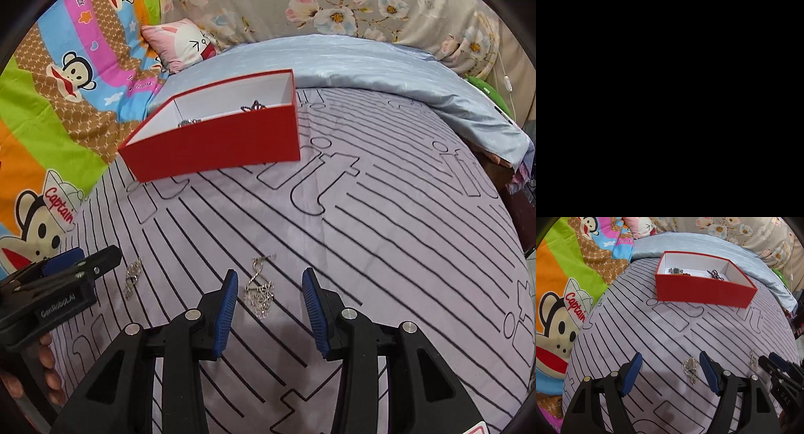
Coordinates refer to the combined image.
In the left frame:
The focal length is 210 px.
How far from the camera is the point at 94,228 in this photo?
220mm

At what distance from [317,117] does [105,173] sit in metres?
0.40

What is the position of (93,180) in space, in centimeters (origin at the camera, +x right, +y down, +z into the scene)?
(-36.4, -9.1, 30.8)

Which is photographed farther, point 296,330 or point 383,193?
point 383,193

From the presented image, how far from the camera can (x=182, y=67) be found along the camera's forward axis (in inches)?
27.25

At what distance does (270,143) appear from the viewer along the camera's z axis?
0.20 metres

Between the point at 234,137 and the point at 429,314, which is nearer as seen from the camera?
the point at 429,314

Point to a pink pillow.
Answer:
(187, 43)

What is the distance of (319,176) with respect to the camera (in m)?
0.20

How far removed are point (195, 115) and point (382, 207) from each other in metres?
0.36

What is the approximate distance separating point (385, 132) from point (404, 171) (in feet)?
0.27

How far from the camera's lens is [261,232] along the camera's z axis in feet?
0.57

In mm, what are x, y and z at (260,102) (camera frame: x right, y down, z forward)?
(-16, -215, 322)

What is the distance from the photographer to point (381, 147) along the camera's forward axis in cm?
21.1

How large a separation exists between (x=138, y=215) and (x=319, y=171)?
0.698ft

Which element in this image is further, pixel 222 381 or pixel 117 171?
pixel 117 171

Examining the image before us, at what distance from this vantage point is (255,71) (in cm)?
39.4

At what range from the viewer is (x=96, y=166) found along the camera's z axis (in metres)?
0.34
